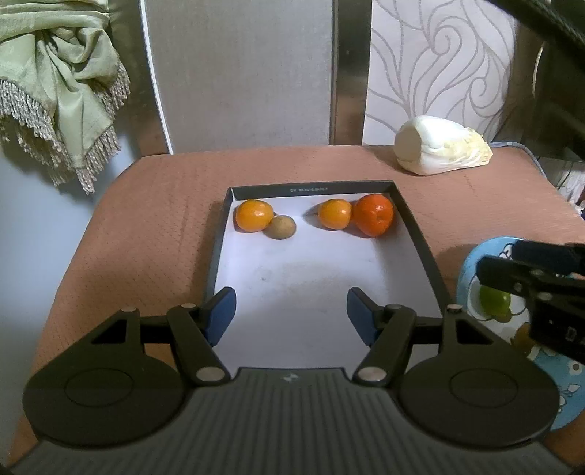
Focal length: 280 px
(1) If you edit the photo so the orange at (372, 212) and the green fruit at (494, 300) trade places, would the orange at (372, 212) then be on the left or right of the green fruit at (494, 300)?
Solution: Right
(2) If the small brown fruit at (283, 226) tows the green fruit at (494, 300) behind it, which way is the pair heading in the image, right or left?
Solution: Left
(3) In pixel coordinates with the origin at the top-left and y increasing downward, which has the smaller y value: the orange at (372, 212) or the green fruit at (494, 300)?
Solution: The orange
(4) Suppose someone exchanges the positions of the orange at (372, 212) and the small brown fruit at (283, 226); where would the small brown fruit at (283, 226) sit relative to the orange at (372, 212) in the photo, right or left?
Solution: Right
